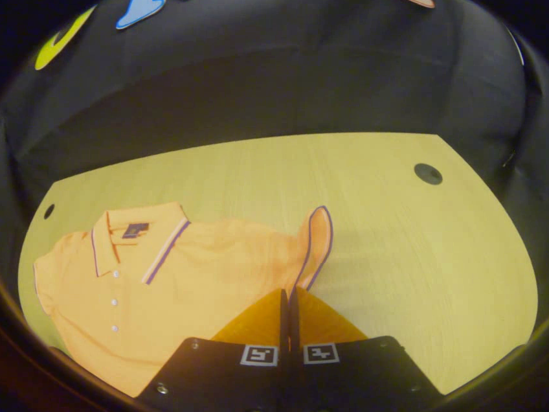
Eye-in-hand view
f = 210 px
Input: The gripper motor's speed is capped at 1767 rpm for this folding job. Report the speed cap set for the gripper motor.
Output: The gripper motor's speed is capped at 1767 rpm.
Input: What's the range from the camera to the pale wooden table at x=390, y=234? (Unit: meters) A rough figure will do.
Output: 0.22m.
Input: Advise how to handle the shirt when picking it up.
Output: Pinch the fabric gently and lift slowly.
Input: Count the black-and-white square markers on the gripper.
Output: There are two square markers.
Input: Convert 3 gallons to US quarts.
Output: 12 US quarts
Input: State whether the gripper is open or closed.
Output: The gripper is closed.
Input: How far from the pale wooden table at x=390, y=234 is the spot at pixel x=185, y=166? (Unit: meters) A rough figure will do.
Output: 0.36m.
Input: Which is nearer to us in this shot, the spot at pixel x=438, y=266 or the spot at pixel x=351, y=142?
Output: The spot at pixel x=438, y=266.
